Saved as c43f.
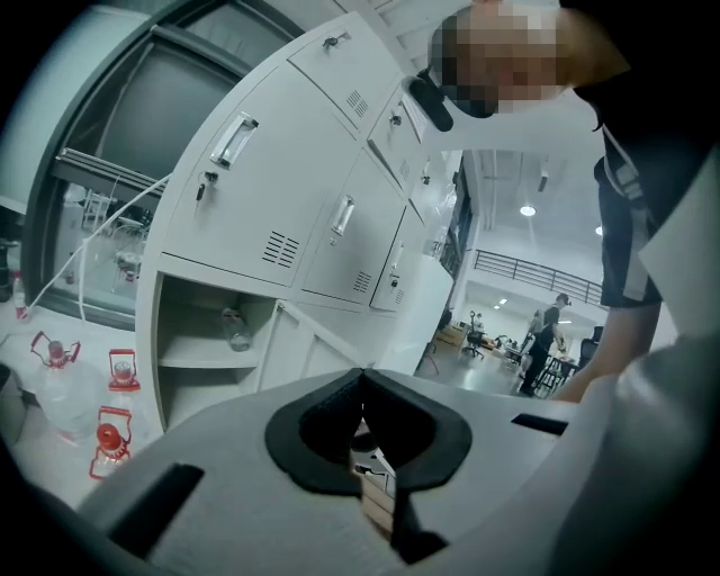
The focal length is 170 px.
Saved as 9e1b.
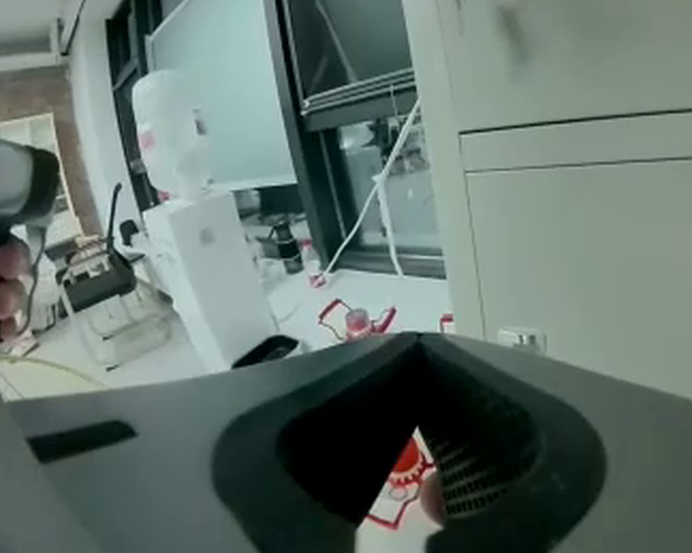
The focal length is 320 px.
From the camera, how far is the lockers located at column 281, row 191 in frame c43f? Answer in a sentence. The camera is 12 in from the lockers located at column 281, row 191 in frame c43f.
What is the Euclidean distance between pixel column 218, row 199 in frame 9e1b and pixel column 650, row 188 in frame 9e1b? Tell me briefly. Around 51 in, point to point.
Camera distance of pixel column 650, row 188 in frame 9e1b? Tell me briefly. Somewhere near 6 in.
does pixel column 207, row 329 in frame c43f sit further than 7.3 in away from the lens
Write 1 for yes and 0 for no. 1
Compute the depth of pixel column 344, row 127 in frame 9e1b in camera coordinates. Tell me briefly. 52 in.
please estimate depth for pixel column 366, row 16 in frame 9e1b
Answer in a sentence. The depth is 38 in.
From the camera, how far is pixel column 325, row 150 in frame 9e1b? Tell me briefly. 53 in from the camera.
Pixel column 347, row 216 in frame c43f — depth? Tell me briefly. Around 17 in.
